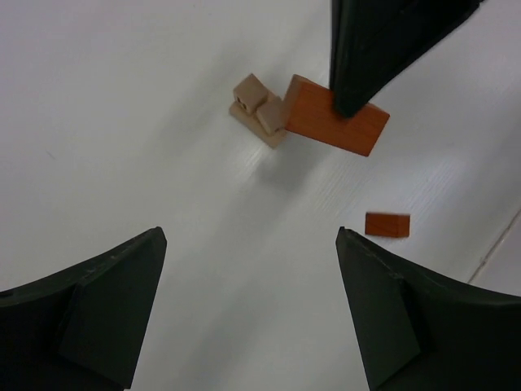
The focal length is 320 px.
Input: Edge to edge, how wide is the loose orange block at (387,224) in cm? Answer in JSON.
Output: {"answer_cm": 3.0}
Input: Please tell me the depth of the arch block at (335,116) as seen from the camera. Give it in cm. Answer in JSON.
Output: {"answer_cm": 19.2}
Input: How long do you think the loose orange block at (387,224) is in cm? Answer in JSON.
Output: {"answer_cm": 5.6}
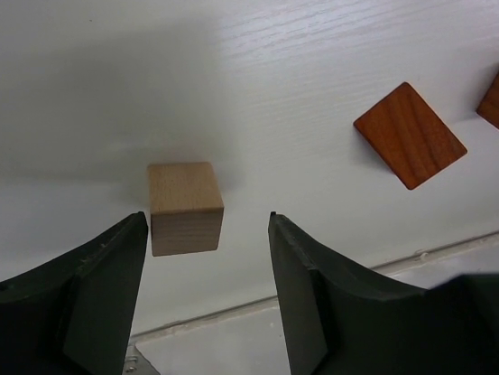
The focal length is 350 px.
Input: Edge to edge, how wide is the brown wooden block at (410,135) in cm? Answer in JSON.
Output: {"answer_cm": 4.1}
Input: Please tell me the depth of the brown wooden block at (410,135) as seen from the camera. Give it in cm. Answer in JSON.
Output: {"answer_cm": 16.1}
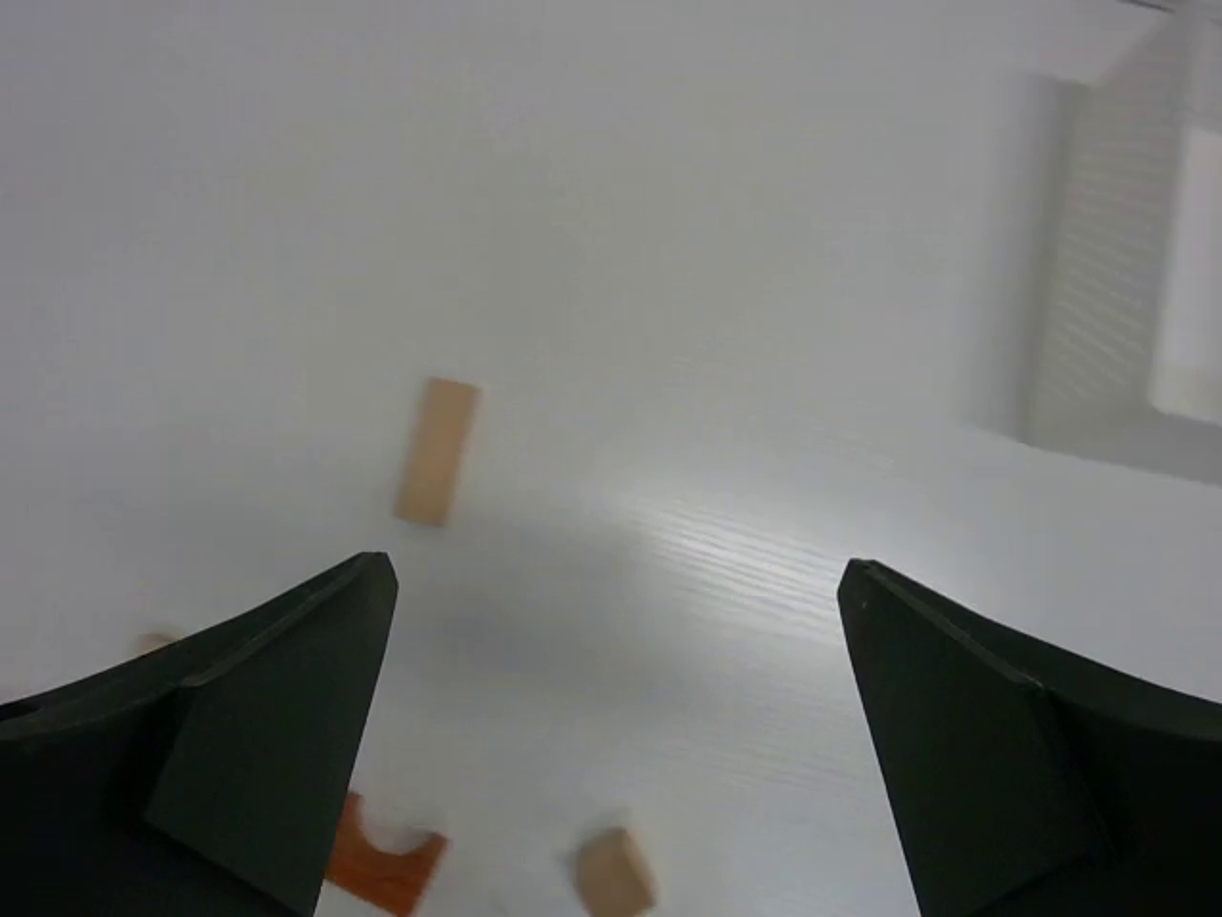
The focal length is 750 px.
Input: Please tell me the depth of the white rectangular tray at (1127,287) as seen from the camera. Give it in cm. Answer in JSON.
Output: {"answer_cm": 37.0}
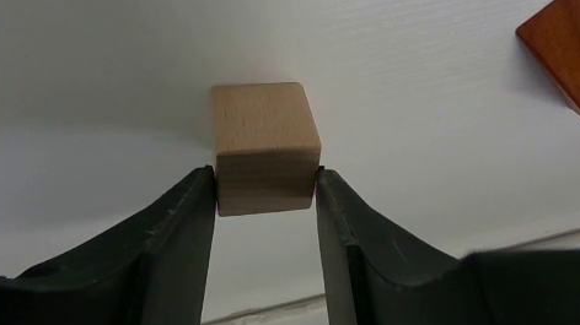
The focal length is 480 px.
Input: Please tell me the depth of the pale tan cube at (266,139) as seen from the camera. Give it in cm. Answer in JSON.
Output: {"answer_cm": 13.5}
